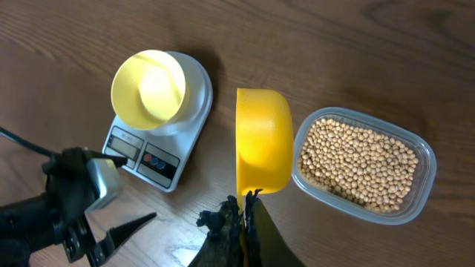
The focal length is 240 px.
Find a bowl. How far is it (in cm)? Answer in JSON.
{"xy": [346, 116], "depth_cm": 30.8}
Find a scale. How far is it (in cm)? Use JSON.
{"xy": [156, 148], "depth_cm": 40.1}
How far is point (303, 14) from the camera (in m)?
0.40
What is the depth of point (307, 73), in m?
0.39
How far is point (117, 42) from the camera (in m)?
0.47
